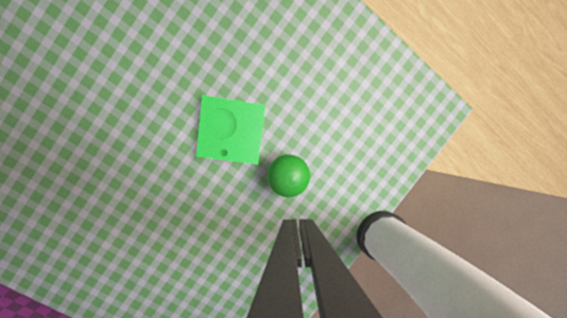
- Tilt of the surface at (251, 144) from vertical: 90°
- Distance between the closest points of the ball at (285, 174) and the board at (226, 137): 2.0cm
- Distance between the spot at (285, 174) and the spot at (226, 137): 11.3cm
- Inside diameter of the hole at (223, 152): 1.2cm
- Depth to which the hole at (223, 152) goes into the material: 1.0cm
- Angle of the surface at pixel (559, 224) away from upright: 0°
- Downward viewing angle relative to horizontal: 78°
